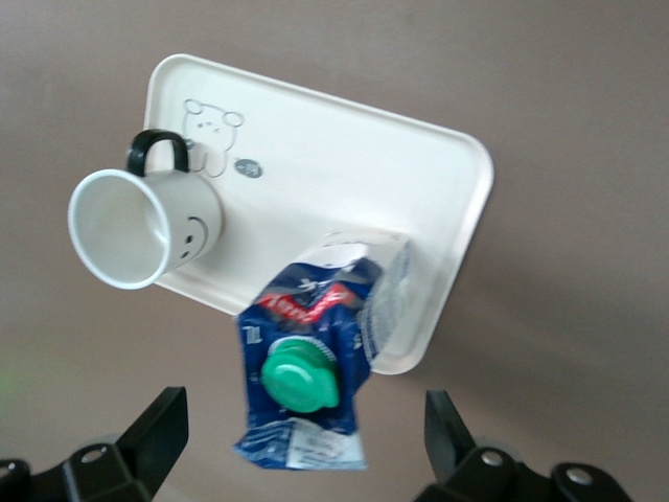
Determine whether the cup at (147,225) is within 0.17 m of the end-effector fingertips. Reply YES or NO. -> NO
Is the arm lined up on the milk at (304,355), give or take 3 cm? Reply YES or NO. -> YES
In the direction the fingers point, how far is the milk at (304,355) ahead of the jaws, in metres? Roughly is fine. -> It's 0.01 m.
